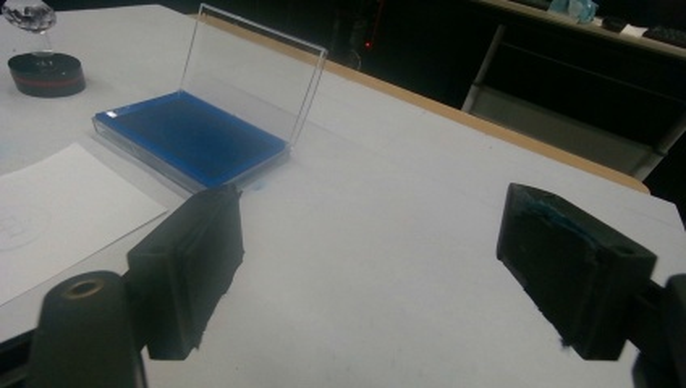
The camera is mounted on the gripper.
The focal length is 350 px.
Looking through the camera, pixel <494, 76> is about 61.0 in away.
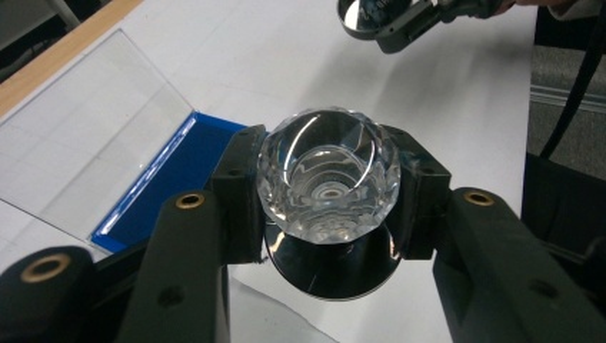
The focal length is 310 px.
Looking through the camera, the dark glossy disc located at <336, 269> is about 3.8 in away.
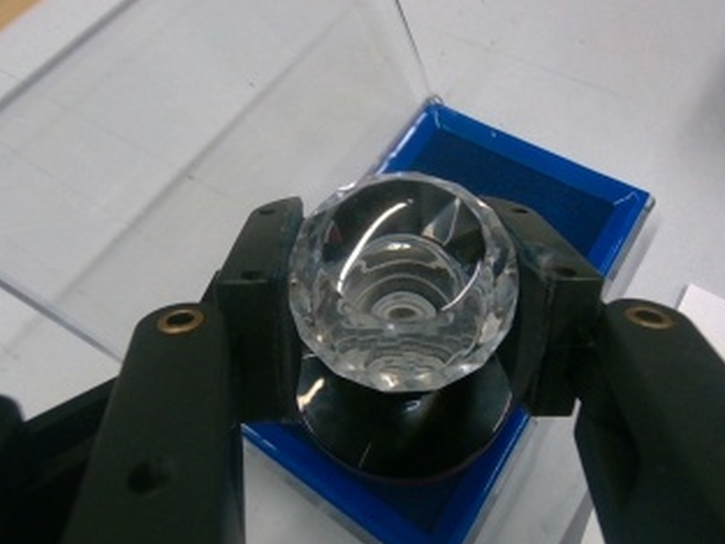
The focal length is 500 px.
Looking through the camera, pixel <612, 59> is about 8.3 in away.
